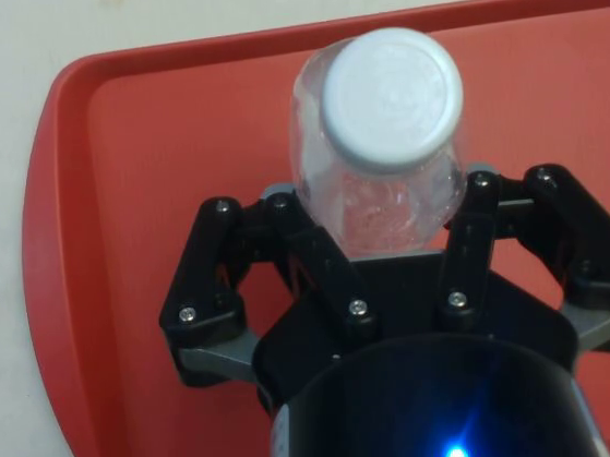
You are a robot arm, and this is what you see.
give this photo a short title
robot gripper holding a clear jar
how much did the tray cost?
can't tell from the photo
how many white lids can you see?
there's just one white lid.
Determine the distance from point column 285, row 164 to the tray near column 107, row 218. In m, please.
Around 0.106 m, point to point.
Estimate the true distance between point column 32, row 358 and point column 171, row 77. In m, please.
I get 0.179 m.
